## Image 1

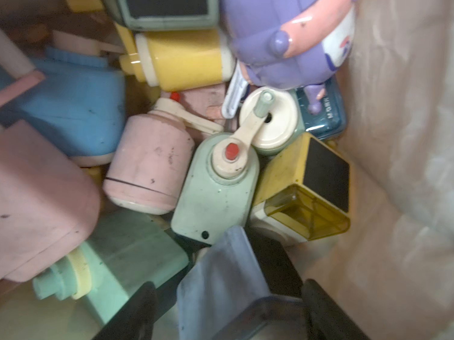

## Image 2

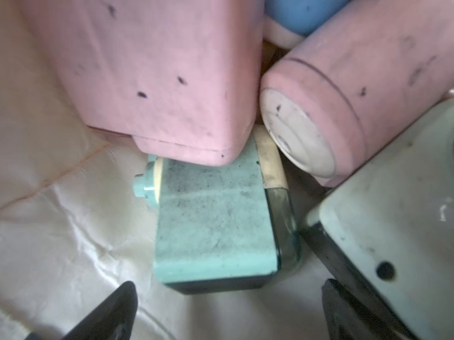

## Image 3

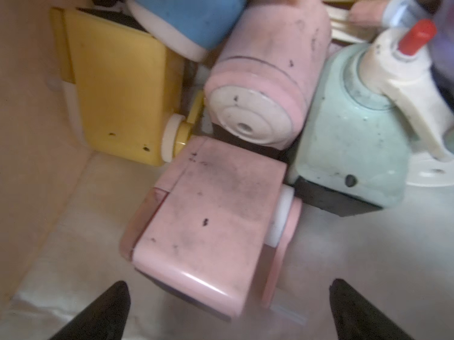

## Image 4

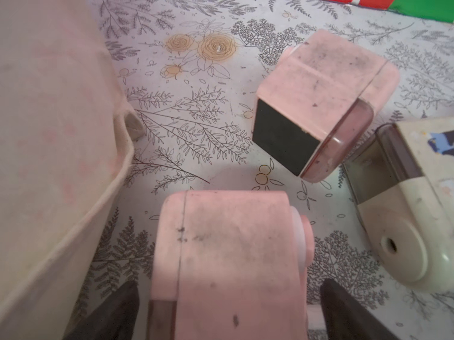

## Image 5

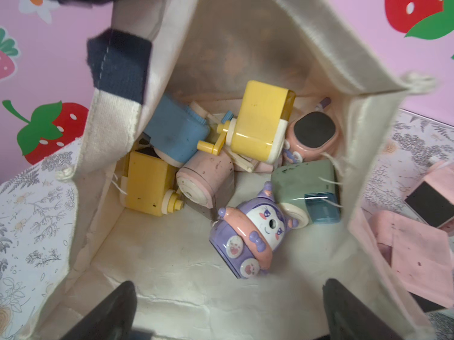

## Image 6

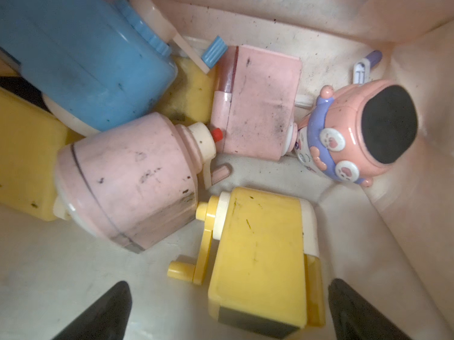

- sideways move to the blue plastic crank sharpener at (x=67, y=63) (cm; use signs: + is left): 8.6
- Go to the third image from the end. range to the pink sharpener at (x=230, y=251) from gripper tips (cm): 2.4
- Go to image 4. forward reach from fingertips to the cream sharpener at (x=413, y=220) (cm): 2.2
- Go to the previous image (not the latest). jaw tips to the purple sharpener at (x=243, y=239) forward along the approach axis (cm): 9.1
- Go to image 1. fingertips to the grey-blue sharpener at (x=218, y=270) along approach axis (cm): 2.6
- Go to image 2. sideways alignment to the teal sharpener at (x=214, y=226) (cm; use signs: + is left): 0.6
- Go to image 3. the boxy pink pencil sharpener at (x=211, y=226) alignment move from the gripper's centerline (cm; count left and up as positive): (0.8, 2.8)
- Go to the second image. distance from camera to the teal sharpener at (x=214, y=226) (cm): 8.5
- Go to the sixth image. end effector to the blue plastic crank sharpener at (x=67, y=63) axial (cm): 5.8
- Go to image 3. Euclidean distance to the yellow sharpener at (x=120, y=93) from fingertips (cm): 12.3
